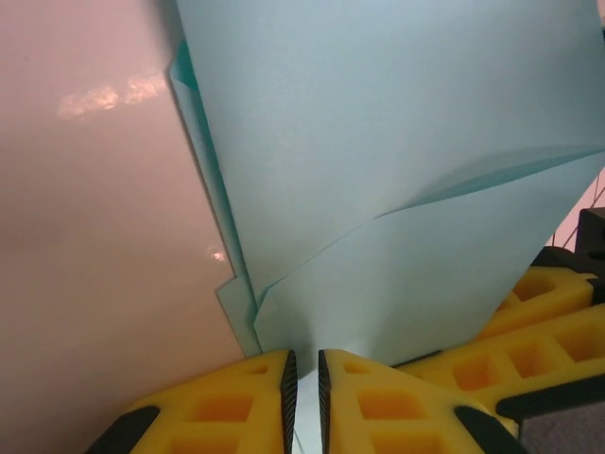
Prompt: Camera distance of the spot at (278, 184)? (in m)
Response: 0.077 m.

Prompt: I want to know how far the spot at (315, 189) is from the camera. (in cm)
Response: 8.3 cm.

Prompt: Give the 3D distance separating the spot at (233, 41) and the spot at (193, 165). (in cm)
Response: 2.2 cm.

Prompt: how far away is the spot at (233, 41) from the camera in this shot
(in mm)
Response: 63 mm.

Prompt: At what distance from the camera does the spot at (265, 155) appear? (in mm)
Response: 73 mm.

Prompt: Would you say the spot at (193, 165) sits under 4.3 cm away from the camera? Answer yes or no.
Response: No.

